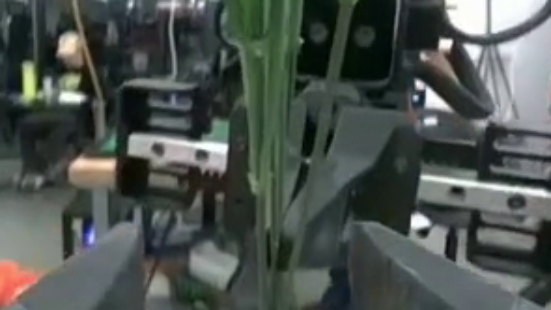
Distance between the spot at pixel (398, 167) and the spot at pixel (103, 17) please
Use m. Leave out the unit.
4.40

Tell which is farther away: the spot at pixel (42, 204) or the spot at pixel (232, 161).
spot at pixel (42, 204)

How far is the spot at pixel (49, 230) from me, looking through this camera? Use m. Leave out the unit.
3.59

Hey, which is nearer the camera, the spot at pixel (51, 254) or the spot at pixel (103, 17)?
spot at pixel (51, 254)

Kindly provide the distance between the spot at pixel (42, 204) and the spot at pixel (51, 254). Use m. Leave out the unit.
0.96

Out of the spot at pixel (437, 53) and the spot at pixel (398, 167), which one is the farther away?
spot at pixel (437, 53)

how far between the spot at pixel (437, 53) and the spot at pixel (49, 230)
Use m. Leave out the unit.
3.68

